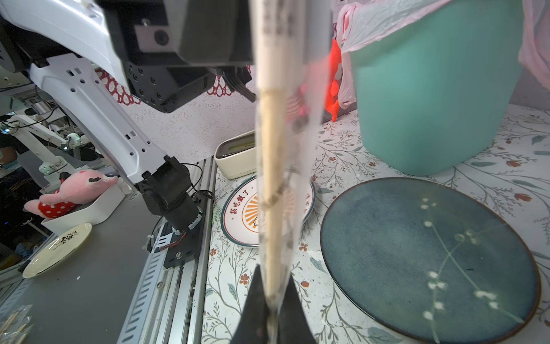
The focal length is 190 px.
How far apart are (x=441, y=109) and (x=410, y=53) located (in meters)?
0.089

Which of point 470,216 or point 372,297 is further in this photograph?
point 470,216

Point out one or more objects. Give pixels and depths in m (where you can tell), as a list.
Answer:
- dark blue plate (417,253): 0.247 m
- sleeve (300,142)
- teal bin (431,89): 0.261 m
- stick (272,178)

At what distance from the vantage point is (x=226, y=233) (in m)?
0.359

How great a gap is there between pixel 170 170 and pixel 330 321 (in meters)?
0.347

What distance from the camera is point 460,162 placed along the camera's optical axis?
0.341 metres

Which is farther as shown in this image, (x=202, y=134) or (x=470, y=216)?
(x=202, y=134)

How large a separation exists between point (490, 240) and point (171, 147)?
0.781 metres

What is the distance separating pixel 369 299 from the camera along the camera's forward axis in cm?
21.5

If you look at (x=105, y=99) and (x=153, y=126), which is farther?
(x=153, y=126)

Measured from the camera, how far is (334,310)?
23.4 centimetres

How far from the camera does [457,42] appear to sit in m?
0.224

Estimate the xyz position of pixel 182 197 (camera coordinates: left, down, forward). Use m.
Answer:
(0.189, 0.056, 0.403)

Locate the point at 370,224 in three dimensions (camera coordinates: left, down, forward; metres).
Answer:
(-0.151, 0.080, 0.296)

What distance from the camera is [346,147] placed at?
19.49 inches

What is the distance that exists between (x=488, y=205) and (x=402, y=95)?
0.189 m

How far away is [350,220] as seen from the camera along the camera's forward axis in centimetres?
30.6

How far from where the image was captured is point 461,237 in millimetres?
242
